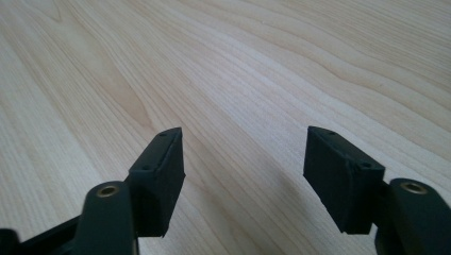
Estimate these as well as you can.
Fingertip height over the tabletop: 0.016 m
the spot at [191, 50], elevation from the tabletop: 0.000 m
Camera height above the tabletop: 0.120 m
